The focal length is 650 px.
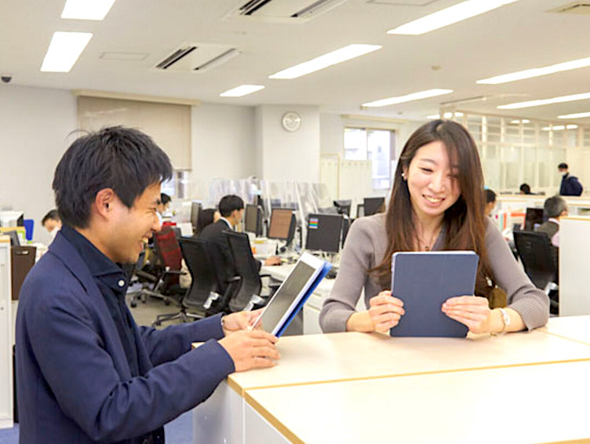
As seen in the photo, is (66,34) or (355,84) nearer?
(66,34)

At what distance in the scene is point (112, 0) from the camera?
18.2ft

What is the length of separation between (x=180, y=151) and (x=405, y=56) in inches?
225

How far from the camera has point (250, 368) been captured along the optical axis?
1.42 meters

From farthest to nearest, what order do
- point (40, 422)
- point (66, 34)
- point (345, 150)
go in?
point (345, 150)
point (66, 34)
point (40, 422)

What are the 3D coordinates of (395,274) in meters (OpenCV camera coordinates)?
(0.25, 0.13, 1.62)

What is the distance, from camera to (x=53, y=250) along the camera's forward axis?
4.34ft

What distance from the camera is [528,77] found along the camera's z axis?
9.32 m

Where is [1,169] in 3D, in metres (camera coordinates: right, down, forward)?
(-4.73, -0.84, 10.45)

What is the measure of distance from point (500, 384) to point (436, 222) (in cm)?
84

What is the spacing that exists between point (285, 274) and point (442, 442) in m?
4.20

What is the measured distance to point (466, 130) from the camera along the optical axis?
1980 mm

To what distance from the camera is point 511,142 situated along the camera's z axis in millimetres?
14938

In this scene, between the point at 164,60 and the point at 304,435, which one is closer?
the point at 304,435

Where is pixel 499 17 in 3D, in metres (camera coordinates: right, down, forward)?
(1.91, -1.91, 6.06)

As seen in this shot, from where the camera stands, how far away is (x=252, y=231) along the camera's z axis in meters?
7.48

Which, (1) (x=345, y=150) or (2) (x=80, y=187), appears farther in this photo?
(1) (x=345, y=150)

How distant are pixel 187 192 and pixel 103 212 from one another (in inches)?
449

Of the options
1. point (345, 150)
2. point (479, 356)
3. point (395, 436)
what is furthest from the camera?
point (345, 150)

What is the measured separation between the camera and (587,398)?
4.09 feet

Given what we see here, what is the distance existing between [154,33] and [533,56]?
4483mm

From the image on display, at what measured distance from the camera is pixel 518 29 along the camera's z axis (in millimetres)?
6508

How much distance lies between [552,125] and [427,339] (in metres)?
15.8
